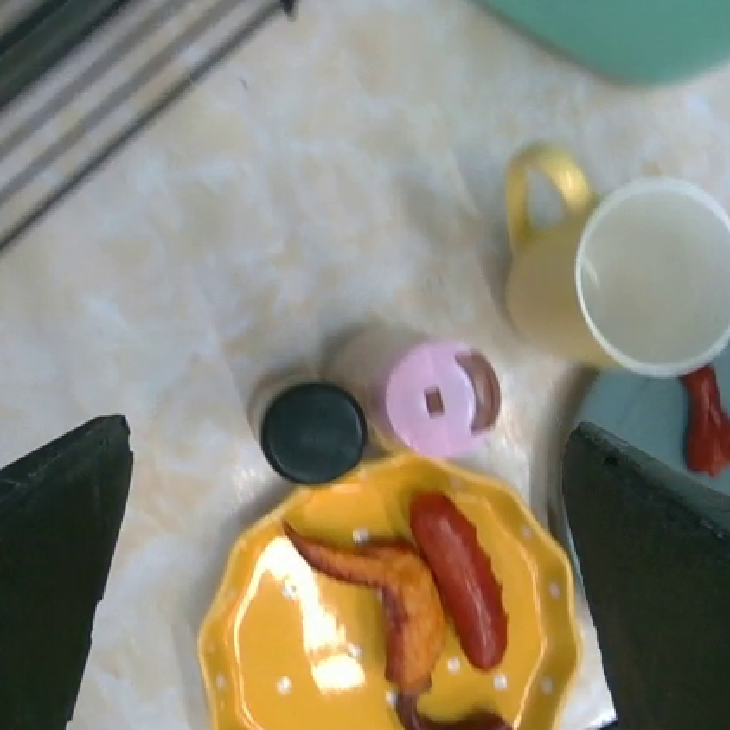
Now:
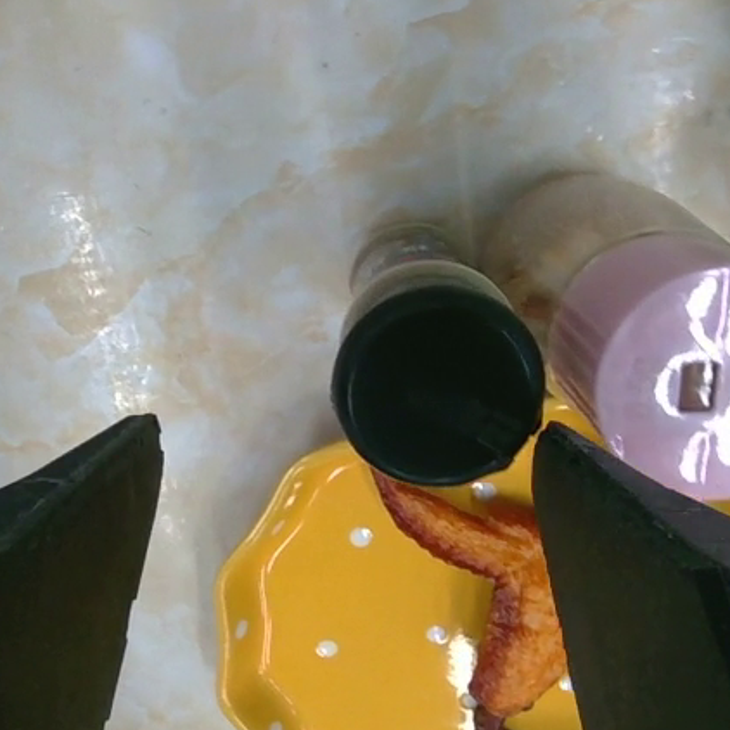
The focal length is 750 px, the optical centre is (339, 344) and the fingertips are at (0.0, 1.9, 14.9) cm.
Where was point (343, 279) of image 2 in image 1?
[243, 419]
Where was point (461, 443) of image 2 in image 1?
[333, 458]
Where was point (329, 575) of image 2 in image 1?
[275, 624]
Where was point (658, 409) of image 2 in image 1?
[420, 416]
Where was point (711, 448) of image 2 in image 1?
[449, 429]
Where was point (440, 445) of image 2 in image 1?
[323, 461]
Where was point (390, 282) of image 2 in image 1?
[274, 397]
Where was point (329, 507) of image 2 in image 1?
[264, 572]
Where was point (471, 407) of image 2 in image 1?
[333, 437]
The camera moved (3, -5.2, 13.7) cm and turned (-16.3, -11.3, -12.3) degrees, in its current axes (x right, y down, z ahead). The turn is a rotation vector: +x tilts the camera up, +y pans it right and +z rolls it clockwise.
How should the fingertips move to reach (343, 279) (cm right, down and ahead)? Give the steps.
In image 1: (243, 419)
Lens distortion: small
Corrected for the turn = (243, 419) rotated by (16.3, 11.3, 12.3) degrees = (400, 198)
Disparity in y = 198 - 279 = -81 px
Pixels from centre = 198 - 344 = -146 px
Depth = (focal length × move down - pixels from centre × move ahead) / disparity = (750 × (-5.2) - (-146) × 13.7) / (-81) = (-3900 - (-2000.2)) / (-81) = -1899.8 / (-81) = 23.5 cm
Right of the camera = (x - centre x) × depth / focal length = (343 - 339) × 23.5 / 750 = 0.1 cm
Down from the camera = (y - centre y) × depth / focal length = (279 - 344) × 23.5 / 750 = -2.0 cm
From the fingertips = (right, down, depth) - fingertips = (0.1, -2.0, 23.5) - (0.0, 1.9, 14.9) = (0.1, -3.9, 8.6) cm
Is that point where the fingertips would close? no
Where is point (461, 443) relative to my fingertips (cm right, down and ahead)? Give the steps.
In image 1: (333, 458)
Lens distortion: small
Corrected for the turn = (333, 458) rotated by (16.3, 11.3, 12.3) degrees = (481, 256)
Disparity in y = 256 - 443 = -187 px
Pixels from centre = 256 - 344 = -88 px
Depth = (focal length × move down - pixels from centre × move ahead) / disparity = (750 × (-5.2) - (-88) × 13.7) / (-187) = (-3900 - (-1205.6)) / (-187) = -2694.4 / (-187) = 14.4 cm
Right of the camera = (x - centre x) × depth / focal length = (461 - 339) × 14.4 / 750 = 2.3 cm
Down from the camera = (y - centre y) × depth / focal length = (443 - 344) × 14.4 / 750 = 1.9 cm
From the fingertips = (right, down, depth) - fingertips = (2.3, 1.9, 14.4) - (0.0, 1.9, 14.9) = (2.3, 0.0, -0.5) cm
Is that point where the fingertips would close? maybe
